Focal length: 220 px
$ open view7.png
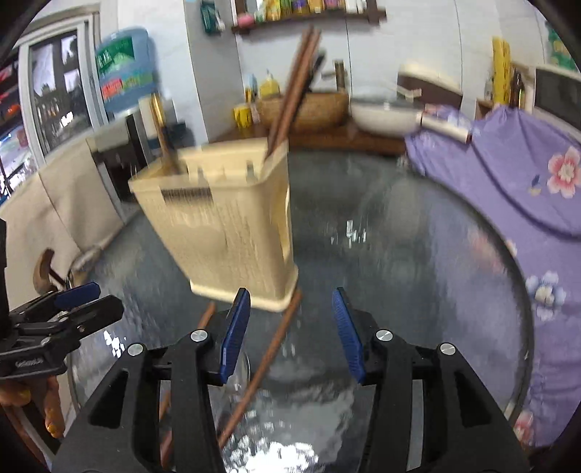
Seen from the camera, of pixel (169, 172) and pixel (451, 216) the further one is pixel (451, 216).
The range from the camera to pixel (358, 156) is 56 centimetres.
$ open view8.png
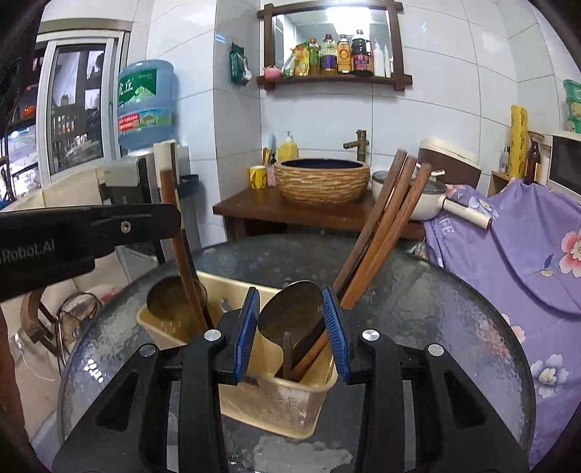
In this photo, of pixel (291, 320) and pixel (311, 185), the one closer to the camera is pixel (291, 320).
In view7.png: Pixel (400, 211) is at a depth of 35 centimetres.
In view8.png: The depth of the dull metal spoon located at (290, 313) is 13 centimetres.
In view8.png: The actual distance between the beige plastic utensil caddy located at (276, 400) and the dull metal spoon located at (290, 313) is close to 6 centimetres.
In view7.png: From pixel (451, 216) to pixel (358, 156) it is 31 centimetres.
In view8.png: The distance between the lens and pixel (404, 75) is 74 centimetres.
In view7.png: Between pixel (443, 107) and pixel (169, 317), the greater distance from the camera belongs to pixel (443, 107).
